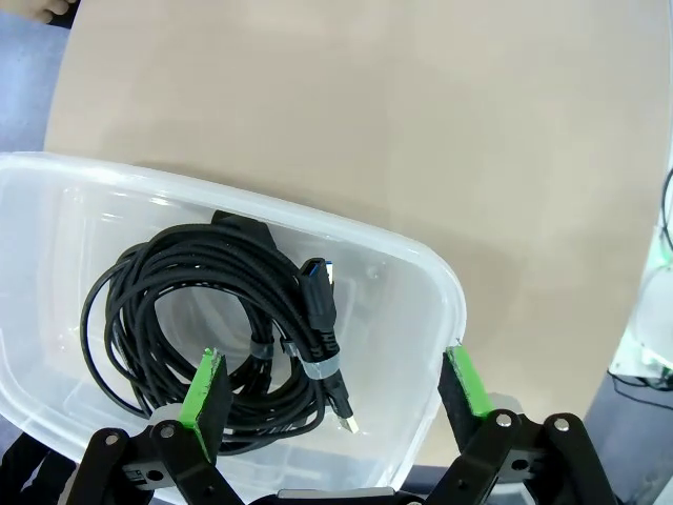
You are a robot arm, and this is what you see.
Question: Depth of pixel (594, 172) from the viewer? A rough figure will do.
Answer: 28 centimeters.

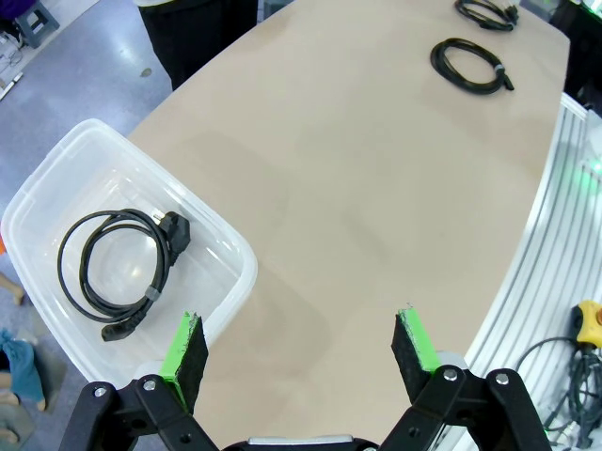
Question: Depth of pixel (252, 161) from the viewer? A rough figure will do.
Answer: 48 centimeters.

